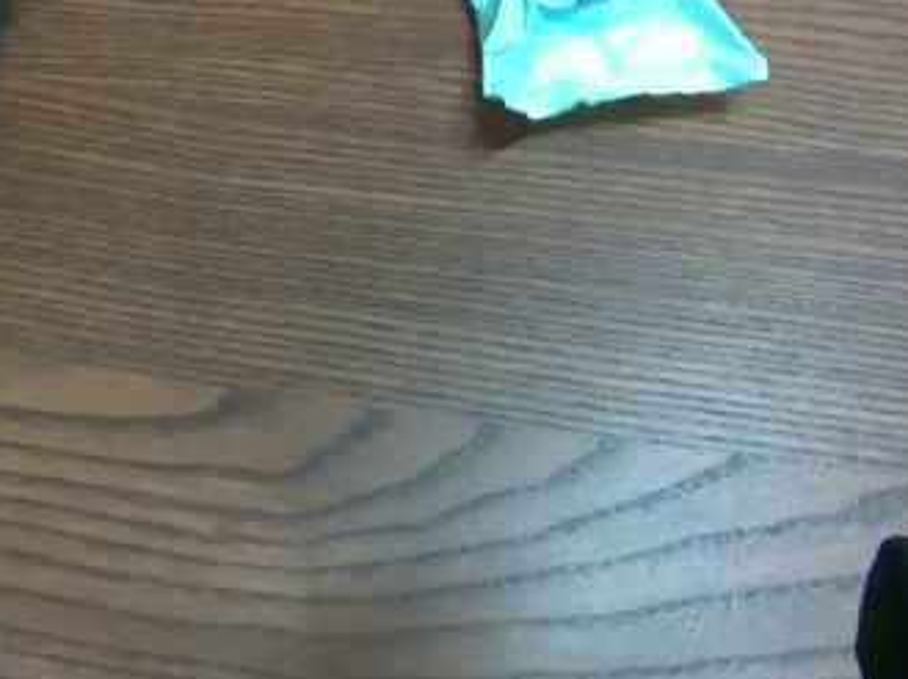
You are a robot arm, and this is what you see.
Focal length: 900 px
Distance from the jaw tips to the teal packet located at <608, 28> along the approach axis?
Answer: about 18.4 cm
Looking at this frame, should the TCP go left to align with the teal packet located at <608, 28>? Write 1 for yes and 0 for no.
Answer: 0
